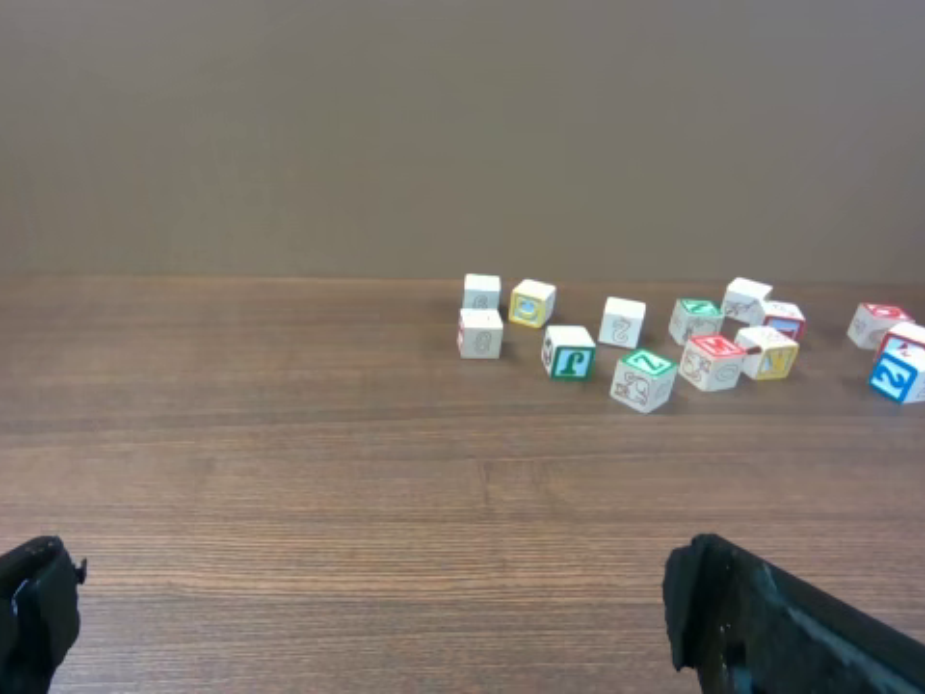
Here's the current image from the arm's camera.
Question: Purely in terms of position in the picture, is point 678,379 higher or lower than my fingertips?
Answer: In the picture, point 678,379 appears higher than the fingertips.

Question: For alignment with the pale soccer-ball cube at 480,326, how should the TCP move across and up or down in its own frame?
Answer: It's 7.6 cm right and 12.2 cm down in the gripper's frame.

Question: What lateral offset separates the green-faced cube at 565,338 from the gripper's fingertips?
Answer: Just about 13.6 cm right.

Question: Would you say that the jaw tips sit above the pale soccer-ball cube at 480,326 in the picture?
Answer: No.

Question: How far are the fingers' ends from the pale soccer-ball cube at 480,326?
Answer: It measures 39.2 cm.

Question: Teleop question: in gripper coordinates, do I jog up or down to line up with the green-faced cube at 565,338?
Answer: For pointing at the green-faced cube at 565,338, the required vertical shift in the gripper's frame is down.

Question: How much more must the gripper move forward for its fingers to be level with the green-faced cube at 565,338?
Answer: Looks like 34.8 cm.

